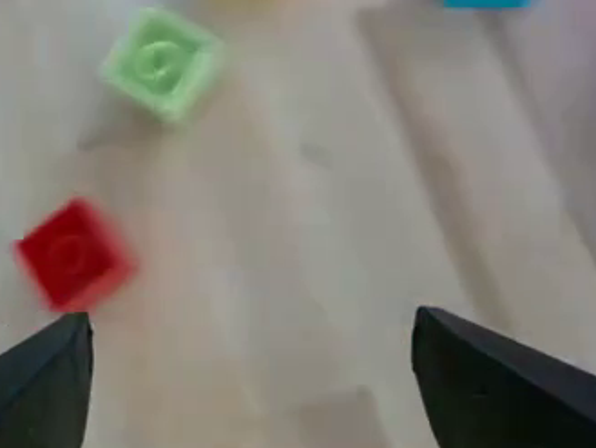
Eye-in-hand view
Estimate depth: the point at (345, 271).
Approx. 22.1cm
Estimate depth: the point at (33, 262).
Approx. 20.3cm
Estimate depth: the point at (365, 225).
Approx. 22.4cm
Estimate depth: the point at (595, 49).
Approx. 23.2cm
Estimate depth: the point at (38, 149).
Approx. 23.6cm
